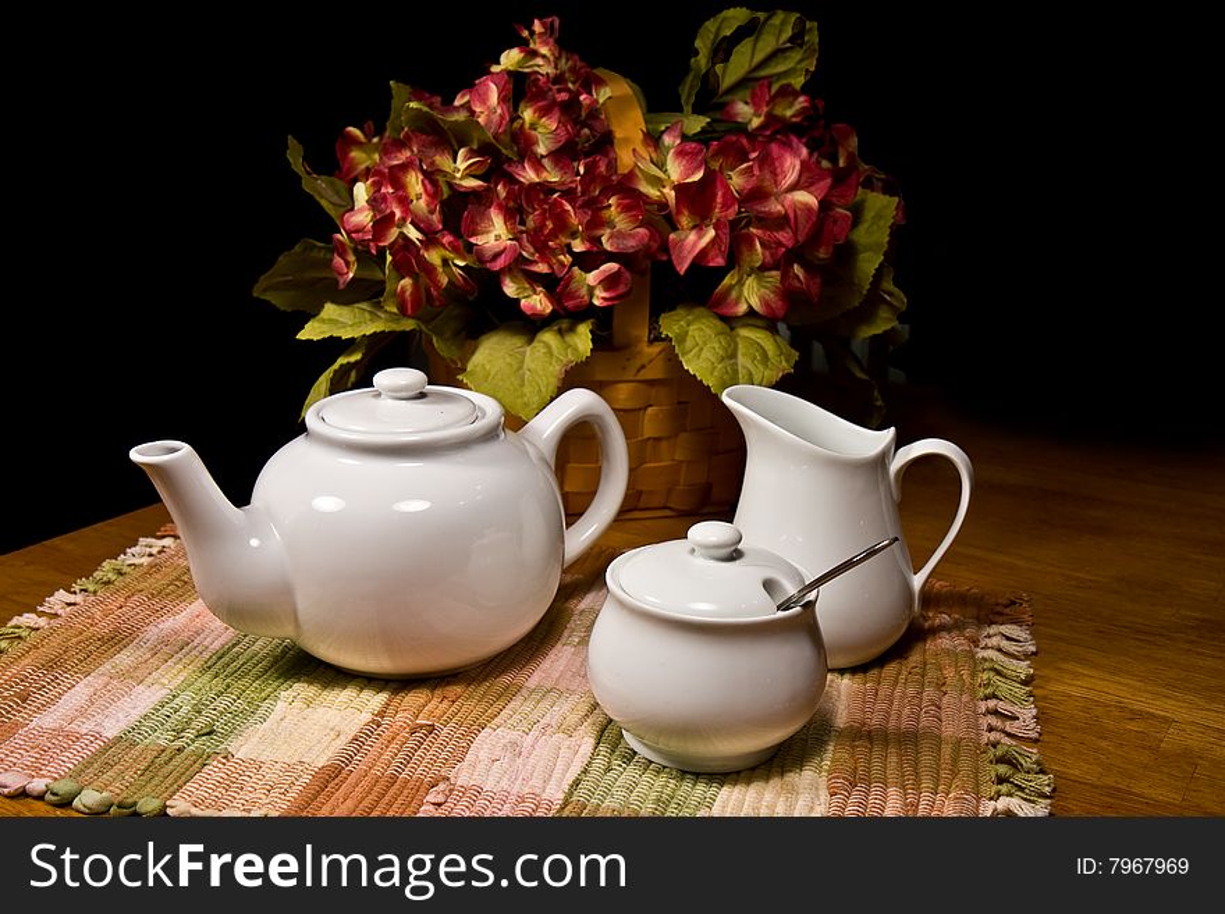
Ignore everything else; how wide is the white creamer pitcher?
(A) 30 mm (B) 72 mm (C) 47 mm (D) 112 mm
D
Is the white creamer pitcher nearer to the camera than the wicker basket, or the other way round?
(A) the wicker basket (B) the white creamer pitcher
B
What is the maximum extent of the flower arrangement?
(A) 351 mm (B) 720 mm
A
Is the width of the white sugar bowl above 70 mm?
(A) No (B) Yes
B
Determine whether the white sugar bowl or the flower arrangement is closer to the camera.
(A) the flower arrangement (B) the white sugar bowl
B
